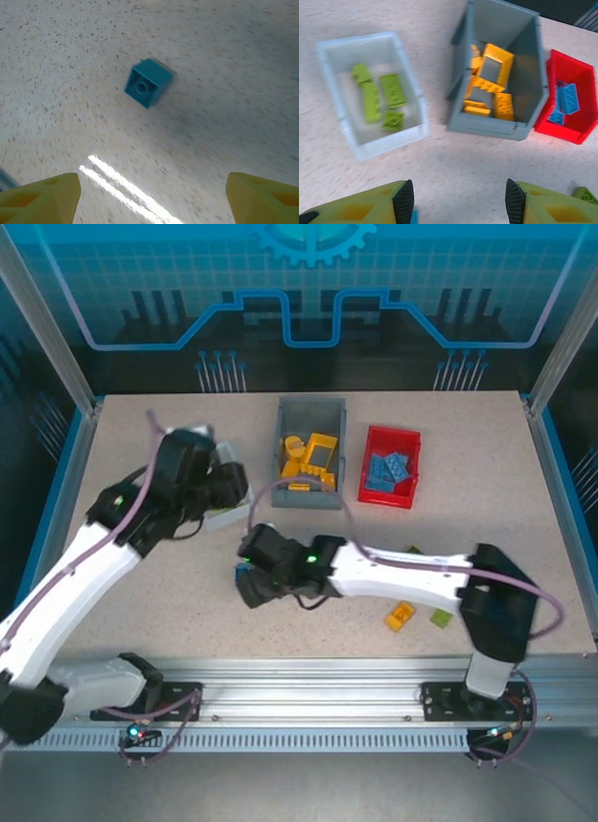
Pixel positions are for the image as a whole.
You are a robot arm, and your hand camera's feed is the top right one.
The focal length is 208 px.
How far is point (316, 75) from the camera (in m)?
0.356
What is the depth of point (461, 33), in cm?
40.9
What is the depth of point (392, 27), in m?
0.434
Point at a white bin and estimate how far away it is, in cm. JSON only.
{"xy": [388, 143], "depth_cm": 31.7}
